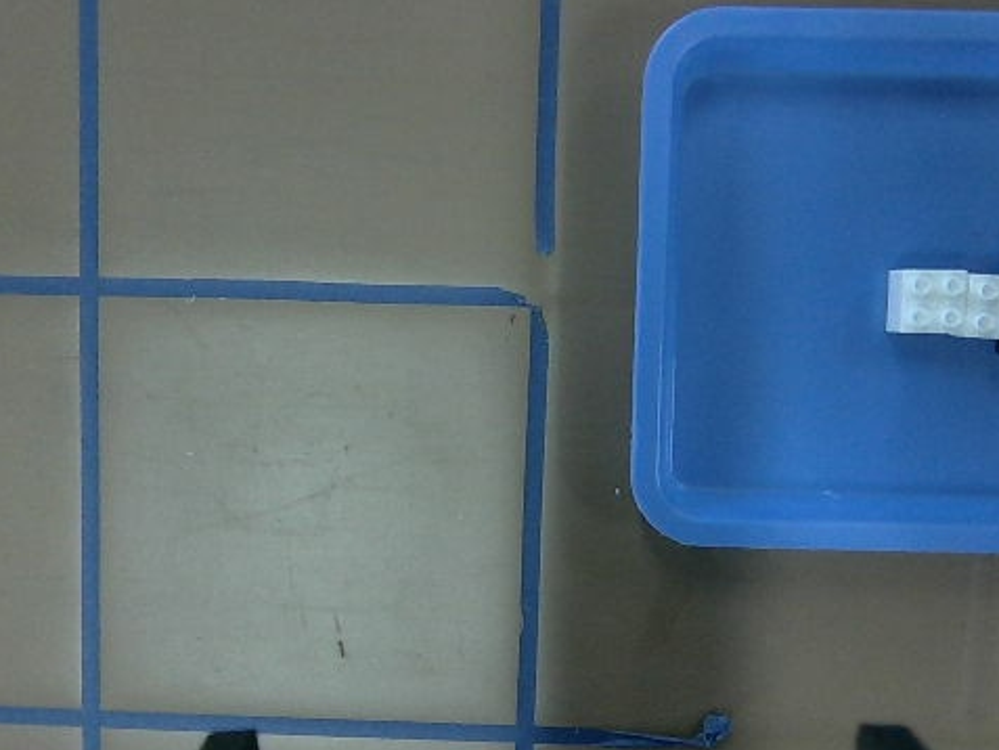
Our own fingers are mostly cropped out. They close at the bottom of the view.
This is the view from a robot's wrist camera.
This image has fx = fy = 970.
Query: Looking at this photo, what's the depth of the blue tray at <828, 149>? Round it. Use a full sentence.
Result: The distance from the camera to the blue tray at <828, 149> is 50 cm.
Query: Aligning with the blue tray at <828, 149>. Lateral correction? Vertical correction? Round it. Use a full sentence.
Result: Lining up the fingers on the blue tray at <828, 149> means moving them 16 cm to the right and 14 cm up.
